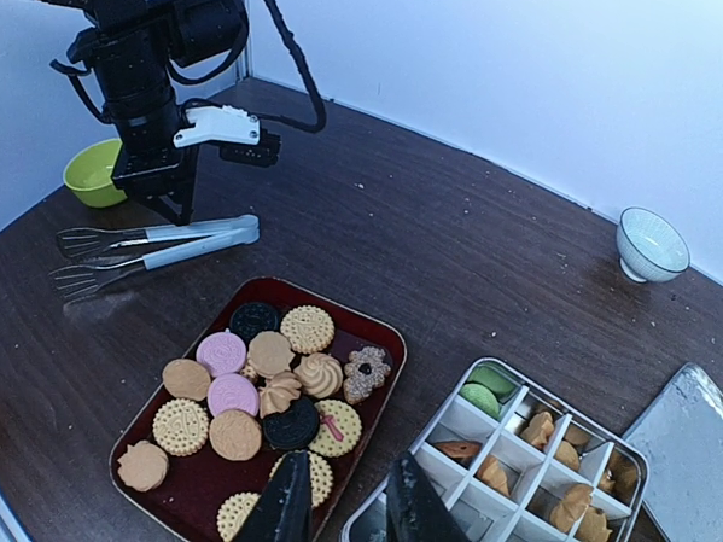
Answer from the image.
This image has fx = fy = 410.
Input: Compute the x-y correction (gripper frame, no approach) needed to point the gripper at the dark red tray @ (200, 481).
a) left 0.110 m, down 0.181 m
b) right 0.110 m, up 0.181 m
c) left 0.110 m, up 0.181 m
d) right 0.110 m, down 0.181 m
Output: a) left 0.110 m, down 0.181 m
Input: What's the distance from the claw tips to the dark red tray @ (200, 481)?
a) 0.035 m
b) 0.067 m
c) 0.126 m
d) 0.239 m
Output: d) 0.239 m
